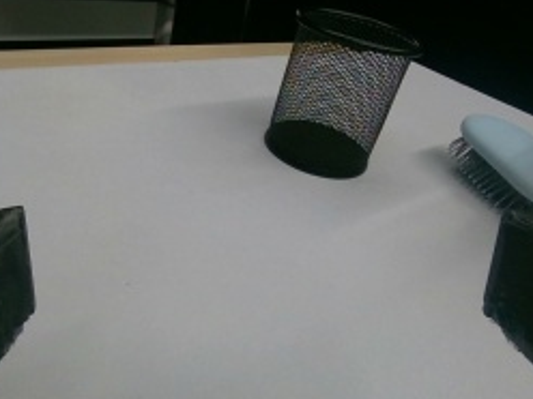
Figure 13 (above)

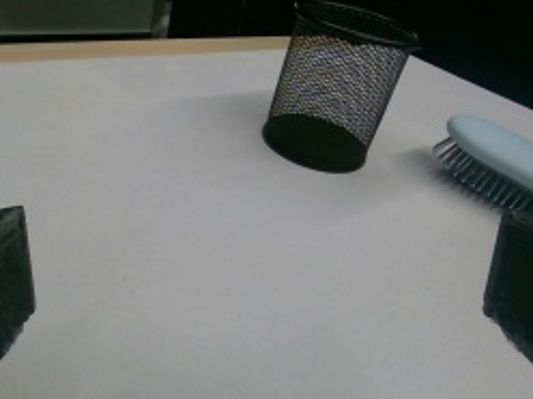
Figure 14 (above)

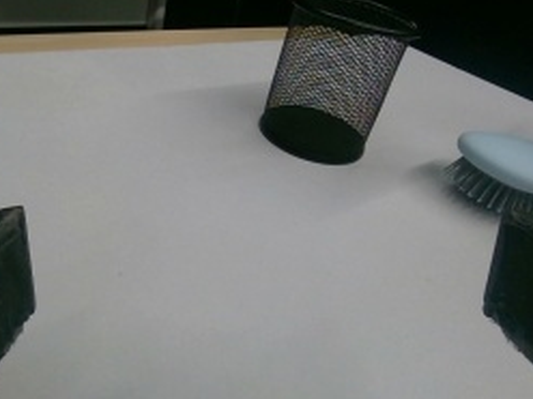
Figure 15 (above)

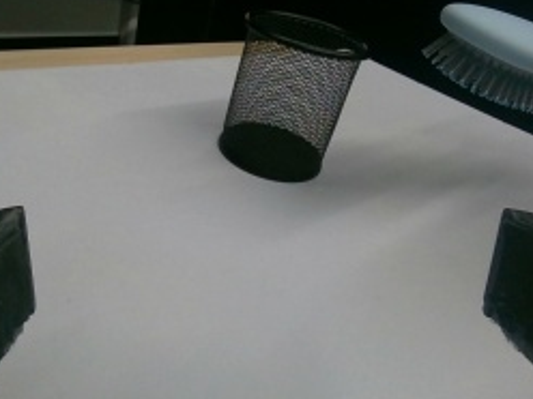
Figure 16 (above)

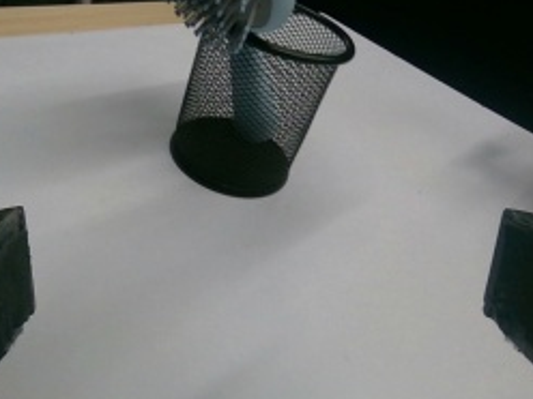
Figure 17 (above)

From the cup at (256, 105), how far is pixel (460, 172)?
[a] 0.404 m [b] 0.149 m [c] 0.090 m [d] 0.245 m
d
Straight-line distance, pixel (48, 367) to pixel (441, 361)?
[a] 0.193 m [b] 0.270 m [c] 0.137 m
a
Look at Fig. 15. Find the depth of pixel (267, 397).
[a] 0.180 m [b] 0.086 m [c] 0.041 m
a
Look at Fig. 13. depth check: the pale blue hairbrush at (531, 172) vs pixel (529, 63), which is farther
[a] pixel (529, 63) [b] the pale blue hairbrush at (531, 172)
a
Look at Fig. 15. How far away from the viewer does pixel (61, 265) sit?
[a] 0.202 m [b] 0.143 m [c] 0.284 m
a
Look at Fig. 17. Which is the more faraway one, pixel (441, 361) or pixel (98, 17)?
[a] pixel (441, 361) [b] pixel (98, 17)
b
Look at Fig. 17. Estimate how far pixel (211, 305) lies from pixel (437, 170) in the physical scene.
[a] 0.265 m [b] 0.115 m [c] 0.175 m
a
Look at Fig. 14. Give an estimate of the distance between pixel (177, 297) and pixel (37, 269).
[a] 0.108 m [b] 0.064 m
b
